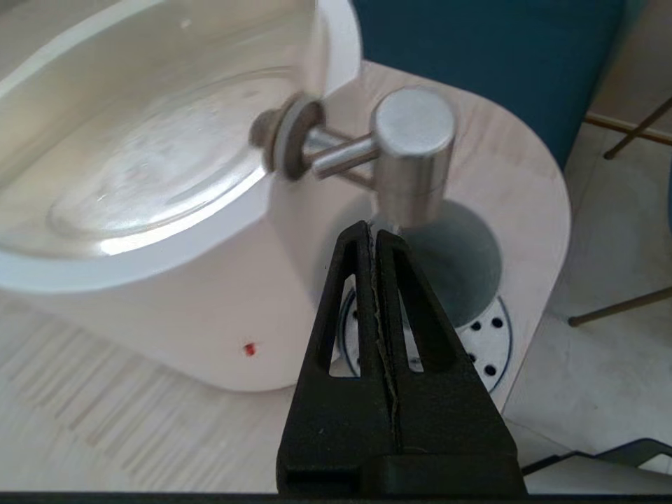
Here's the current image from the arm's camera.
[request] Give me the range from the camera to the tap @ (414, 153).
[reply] around 11.9 centimetres
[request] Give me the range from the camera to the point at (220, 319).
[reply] around 20.4 centimetres
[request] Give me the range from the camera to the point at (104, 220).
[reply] around 16.4 centimetres
